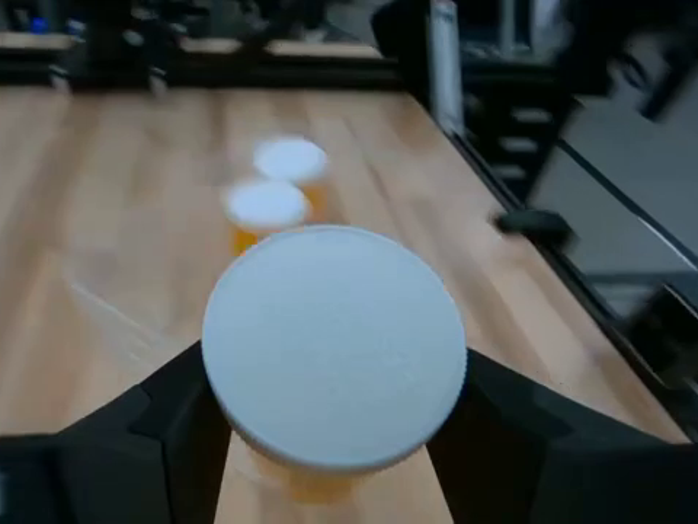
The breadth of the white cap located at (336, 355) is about 1.7 in.
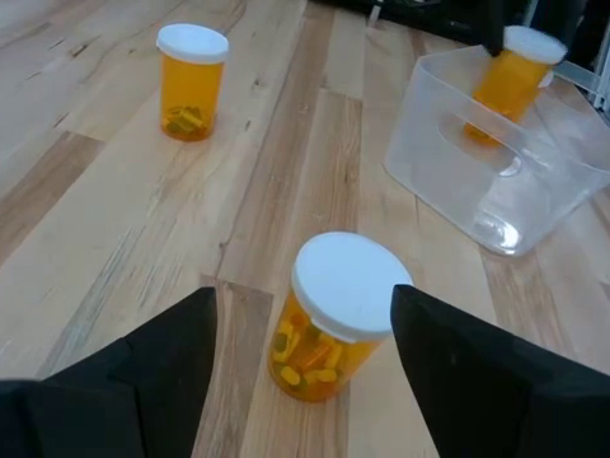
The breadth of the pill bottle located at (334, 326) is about 1.5 in.
